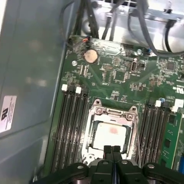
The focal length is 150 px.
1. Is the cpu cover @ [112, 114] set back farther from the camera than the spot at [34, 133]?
Yes
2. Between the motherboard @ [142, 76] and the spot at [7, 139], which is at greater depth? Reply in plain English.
Comparing how far the motherboard @ [142, 76] and the spot at [7, 139] are from the camera, the farther is the motherboard @ [142, 76].
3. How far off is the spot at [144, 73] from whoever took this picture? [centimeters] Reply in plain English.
Measured from the camera, the spot at [144, 73] is 22.7 centimeters away.
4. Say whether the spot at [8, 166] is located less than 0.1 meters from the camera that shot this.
No
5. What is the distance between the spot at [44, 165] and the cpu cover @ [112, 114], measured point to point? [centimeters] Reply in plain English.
The 3D distance between the spot at [44, 165] and the cpu cover @ [112, 114] comes to 12.9 centimeters.
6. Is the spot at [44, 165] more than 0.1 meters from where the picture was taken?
Yes
